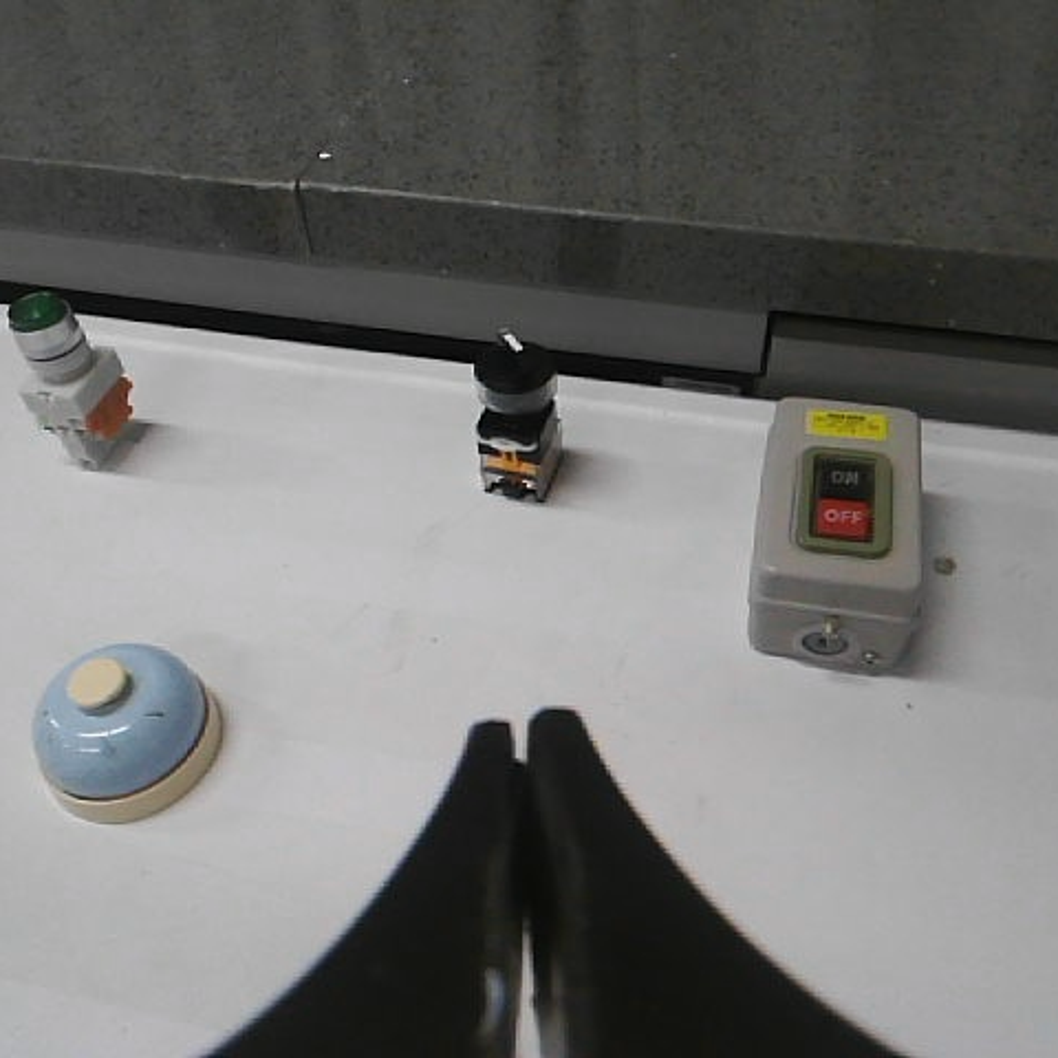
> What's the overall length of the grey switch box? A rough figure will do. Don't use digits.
Eleven centimetres.
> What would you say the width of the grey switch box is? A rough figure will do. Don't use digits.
Six centimetres.
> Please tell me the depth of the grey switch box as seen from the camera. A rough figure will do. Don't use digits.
Thirty-nine centimetres.
